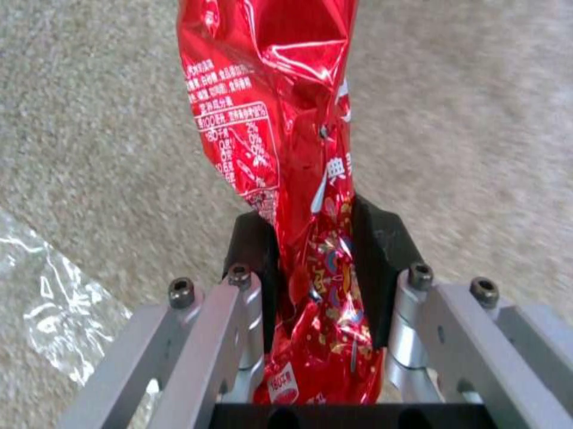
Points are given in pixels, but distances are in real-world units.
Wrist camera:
Input: Measure the straight-line distance from the spot at pixel column 82, row 218 to the spot at pixel column 396, row 185.
Output: about 0.190 m
Input: how far away is the spot at pixel column 83, row 335 from the spot at pixel column 74, row 290
Output: about 0.020 m
Input: Depth of the spot at pixel column 82, row 218 from the viewer?
Output: about 0.166 m
Input: Out of the spot at pixel column 74, row 290 and the spot at pixel column 474, row 79, which is closer in?
Output: the spot at pixel column 74, row 290
Input: Check whether the distance from the camera to the spot at pixel column 51, row 89 exceeds 0.07 m. (yes/no)
Output: yes
Input: i need the depth for the spot at pixel column 396, row 185
Output: about 0.189 m
Input: How distant is the spot at pixel column 51, row 89 from the spot at pixel column 474, row 79?
Output: about 0.258 m
Input: camera to the spot at pixel column 132, row 95 distance pls
Output: about 0.167 m
